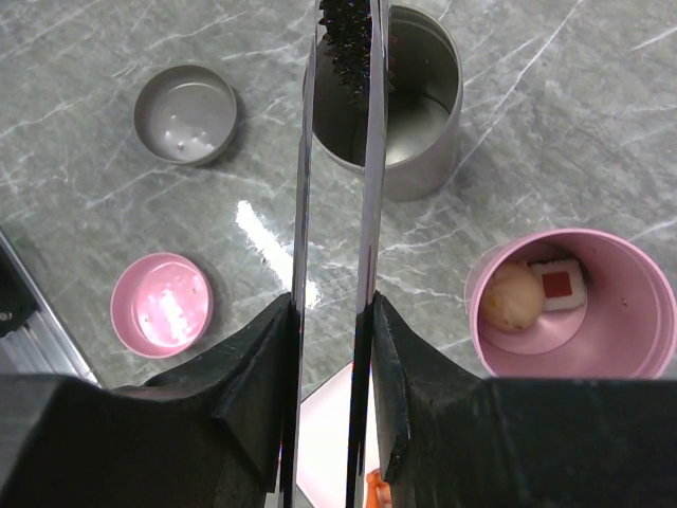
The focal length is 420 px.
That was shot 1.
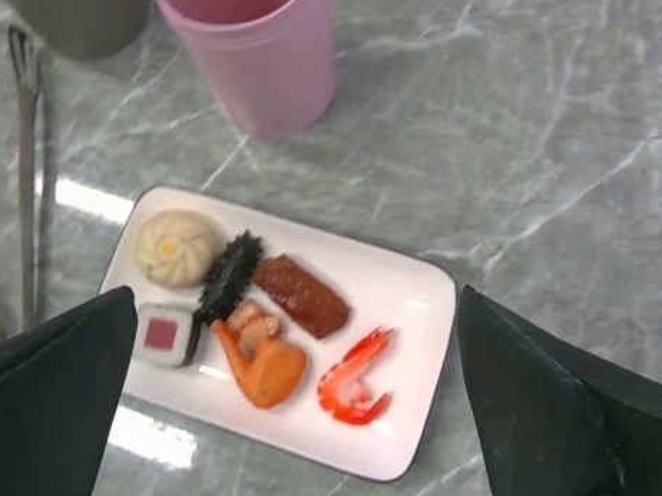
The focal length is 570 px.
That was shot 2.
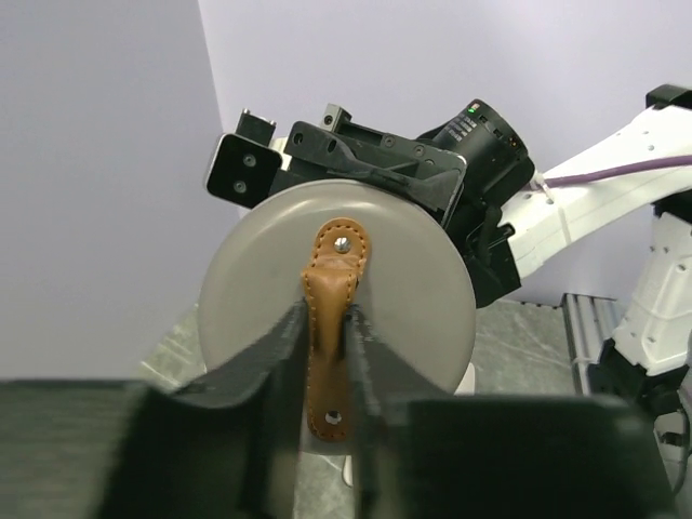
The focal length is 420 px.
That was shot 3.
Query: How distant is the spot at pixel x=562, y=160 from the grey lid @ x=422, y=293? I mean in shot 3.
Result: 26.6 in.
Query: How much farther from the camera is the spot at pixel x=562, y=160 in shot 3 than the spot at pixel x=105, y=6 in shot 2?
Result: 10.9 in.
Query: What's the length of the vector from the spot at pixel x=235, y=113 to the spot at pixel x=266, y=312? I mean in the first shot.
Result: 14.3 in.
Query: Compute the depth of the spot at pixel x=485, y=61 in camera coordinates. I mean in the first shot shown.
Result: 15.5 in.
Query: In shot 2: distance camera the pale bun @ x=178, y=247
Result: 15.7 in.
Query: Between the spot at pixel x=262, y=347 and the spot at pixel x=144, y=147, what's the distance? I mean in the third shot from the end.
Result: 18.6 in.
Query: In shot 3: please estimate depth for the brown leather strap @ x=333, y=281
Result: 5.3 in.
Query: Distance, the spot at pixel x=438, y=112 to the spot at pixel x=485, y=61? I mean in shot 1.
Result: 2.5 in.
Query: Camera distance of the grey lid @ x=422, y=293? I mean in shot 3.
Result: 6.1 in.
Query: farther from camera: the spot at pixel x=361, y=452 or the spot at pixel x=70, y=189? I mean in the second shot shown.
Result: The spot at pixel x=70, y=189.
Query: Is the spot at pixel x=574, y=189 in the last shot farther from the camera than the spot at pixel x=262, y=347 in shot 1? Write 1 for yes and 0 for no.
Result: 1
